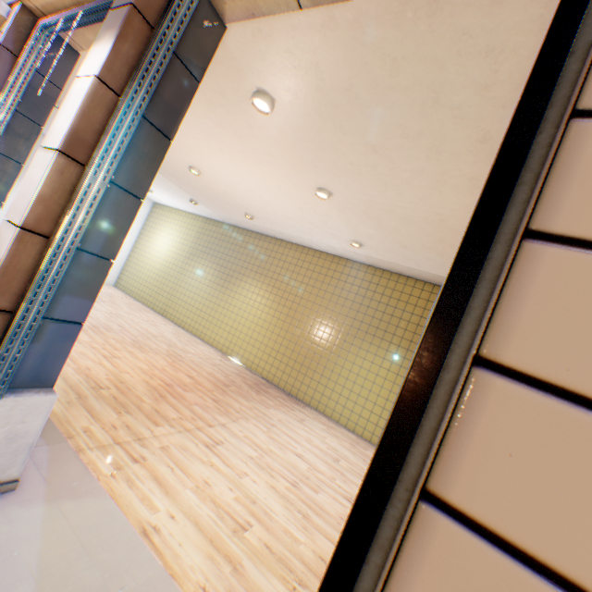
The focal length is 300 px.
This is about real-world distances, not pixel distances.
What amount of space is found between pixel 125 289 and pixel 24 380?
12555 millimetres

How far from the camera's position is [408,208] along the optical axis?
4.59 m

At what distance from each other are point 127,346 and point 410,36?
23.6 feet

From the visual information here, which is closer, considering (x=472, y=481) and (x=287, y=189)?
(x=472, y=481)

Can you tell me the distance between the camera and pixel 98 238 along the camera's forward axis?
7.64ft

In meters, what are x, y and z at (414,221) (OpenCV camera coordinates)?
(1.97, -1.23, 4.91)

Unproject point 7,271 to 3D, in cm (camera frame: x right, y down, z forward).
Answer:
(-190, -16, 196)

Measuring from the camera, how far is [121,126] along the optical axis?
2.16 m

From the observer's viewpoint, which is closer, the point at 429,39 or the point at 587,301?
the point at 587,301

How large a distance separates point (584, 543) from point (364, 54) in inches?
123

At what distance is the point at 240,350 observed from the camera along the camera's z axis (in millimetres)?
9883

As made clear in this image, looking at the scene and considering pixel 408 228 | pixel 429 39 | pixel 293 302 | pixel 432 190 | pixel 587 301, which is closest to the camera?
pixel 587 301

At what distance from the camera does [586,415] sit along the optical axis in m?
0.50

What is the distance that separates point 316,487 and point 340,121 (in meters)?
4.90

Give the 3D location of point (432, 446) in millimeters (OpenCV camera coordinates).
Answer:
(352, 388, 763)

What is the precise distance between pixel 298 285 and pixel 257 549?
23.8ft

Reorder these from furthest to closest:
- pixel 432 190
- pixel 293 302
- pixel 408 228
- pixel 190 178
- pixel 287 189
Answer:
pixel 293 302 > pixel 190 178 > pixel 287 189 > pixel 408 228 > pixel 432 190

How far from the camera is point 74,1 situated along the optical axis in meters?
3.09

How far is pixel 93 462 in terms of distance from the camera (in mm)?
3006

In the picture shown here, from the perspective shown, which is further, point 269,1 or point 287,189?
point 287,189

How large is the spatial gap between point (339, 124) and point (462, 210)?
2040 millimetres

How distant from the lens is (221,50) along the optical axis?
3.09m

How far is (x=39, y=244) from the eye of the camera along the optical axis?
2.04m
